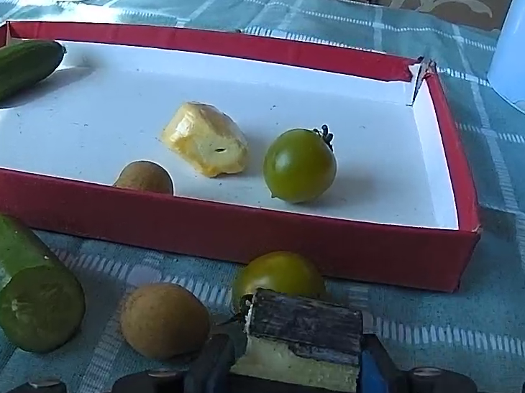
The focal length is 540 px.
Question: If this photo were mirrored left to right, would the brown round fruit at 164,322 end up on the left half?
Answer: No

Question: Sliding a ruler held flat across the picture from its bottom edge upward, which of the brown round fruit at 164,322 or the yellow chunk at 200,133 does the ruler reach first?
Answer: The brown round fruit

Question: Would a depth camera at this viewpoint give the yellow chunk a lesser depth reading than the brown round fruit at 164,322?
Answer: No

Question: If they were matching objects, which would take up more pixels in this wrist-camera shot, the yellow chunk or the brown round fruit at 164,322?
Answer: The brown round fruit

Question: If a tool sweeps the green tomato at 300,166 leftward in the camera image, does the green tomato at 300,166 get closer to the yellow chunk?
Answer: Yes

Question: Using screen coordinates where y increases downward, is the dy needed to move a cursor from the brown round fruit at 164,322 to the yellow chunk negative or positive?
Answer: Negative

